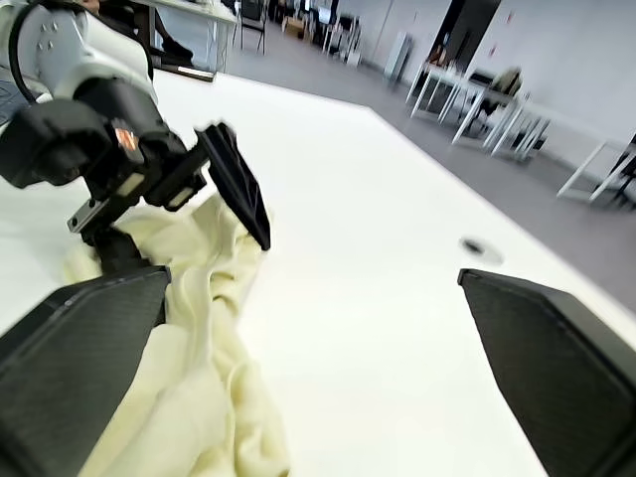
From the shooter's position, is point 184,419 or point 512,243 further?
point 512,243

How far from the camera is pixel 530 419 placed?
0.07m

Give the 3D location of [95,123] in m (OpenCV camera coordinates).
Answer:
(-0.117, -0.070, 0.159)

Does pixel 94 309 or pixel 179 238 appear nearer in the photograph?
pixel 94 309

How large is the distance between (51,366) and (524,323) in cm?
9.4

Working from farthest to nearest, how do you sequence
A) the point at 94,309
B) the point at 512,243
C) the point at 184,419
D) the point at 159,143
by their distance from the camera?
the point at 512,243, the point at 159,143, the point at 184,419, the point at 94,309

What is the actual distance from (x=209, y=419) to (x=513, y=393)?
0.13 meters

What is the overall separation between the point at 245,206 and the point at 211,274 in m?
0.07

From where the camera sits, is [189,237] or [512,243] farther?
[512,243]

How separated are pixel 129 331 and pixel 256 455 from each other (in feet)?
0.35

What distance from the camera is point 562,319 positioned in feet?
0.19

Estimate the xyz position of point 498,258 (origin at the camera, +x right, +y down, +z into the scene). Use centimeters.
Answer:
(23.7, 0.5, 39.5)

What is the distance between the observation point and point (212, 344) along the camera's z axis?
0.18 meters

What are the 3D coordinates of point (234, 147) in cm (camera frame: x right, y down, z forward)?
(-5.2, -6.7, 18.8)

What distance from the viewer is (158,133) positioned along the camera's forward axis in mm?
191

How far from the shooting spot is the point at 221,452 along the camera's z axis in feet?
0.47

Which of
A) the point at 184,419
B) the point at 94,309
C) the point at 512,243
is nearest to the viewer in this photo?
the point at 94,309

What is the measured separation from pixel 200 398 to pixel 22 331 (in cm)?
11.8

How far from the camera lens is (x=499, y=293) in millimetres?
78

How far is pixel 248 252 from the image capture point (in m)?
0.26

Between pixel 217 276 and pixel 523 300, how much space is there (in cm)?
19.9

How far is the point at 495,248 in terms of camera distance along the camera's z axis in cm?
41.6

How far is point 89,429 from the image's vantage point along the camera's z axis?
63mm
